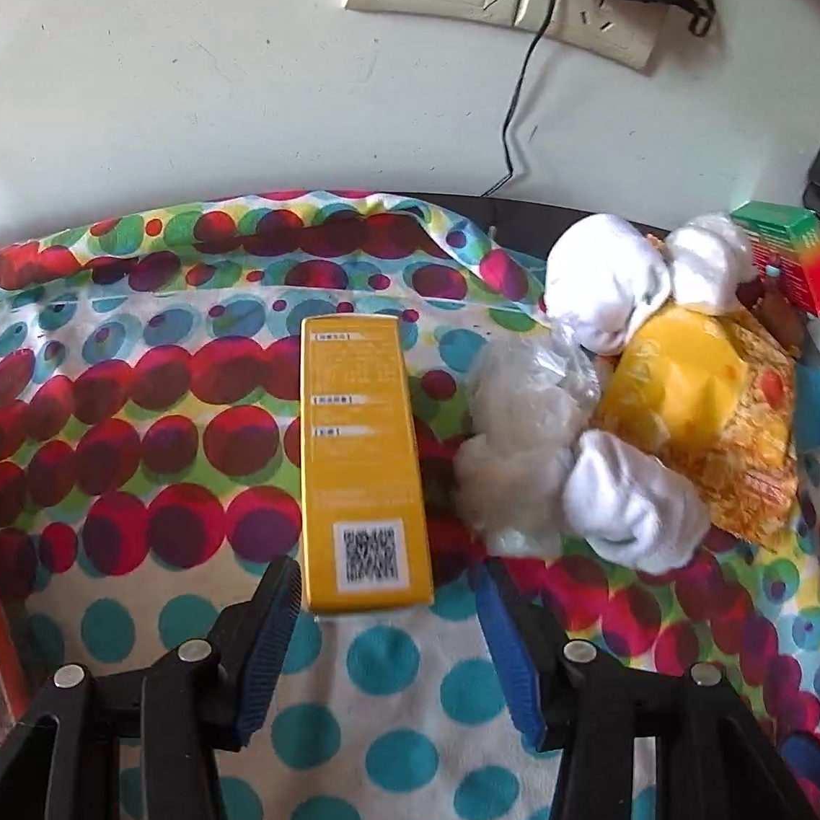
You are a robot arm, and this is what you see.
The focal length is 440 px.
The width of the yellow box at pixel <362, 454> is 1.2 in.
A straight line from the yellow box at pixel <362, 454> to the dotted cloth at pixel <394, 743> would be 3.9 in long.
